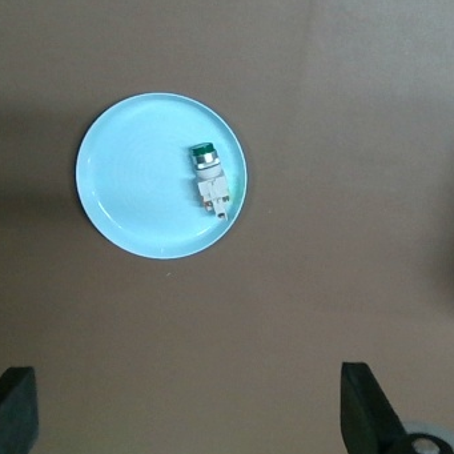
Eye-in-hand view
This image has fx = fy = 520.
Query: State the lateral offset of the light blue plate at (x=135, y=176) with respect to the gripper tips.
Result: left by 0.088 m
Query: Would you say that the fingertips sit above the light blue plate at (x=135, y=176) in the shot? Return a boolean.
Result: false
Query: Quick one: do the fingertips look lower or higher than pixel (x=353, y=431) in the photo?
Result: higher
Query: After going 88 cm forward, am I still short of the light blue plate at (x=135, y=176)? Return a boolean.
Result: false
